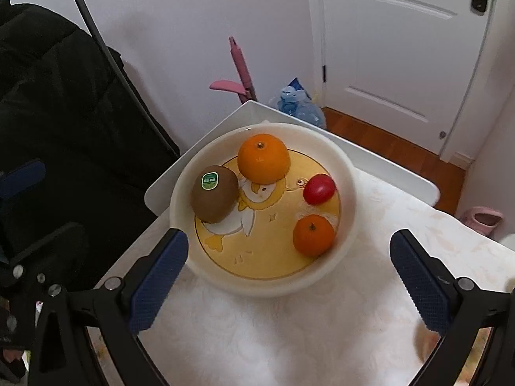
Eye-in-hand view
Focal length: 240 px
The red fruit at (320, 189) is roughly 0.034 m across.
The width across the small orange at (263, 158) works out to 0.056 m.
The photo places the bowl at a depth of 0.284 m.
From where the picture was taken, the small orange at (263, 158) is about 0.246 m away.
